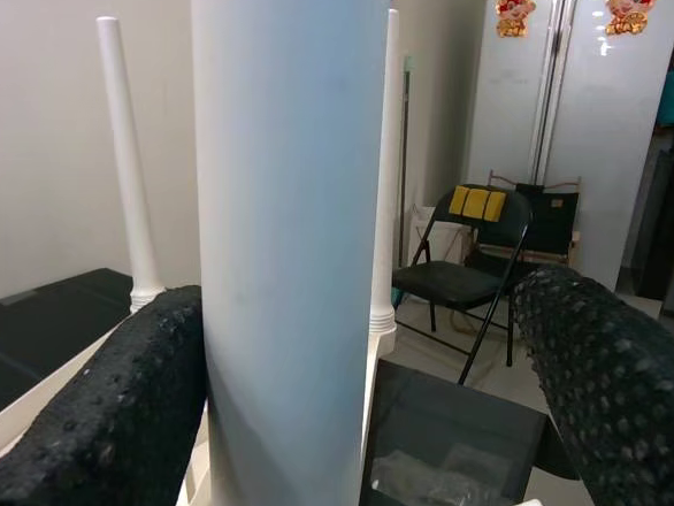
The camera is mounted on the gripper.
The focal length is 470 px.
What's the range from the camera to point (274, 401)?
~3.1 inches.
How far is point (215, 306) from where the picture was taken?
~3.1 inches.
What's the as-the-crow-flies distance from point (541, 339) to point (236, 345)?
~2.2 inches.
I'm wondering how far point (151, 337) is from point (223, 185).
~1.1 inches.
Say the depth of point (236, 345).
~3.1 inches.
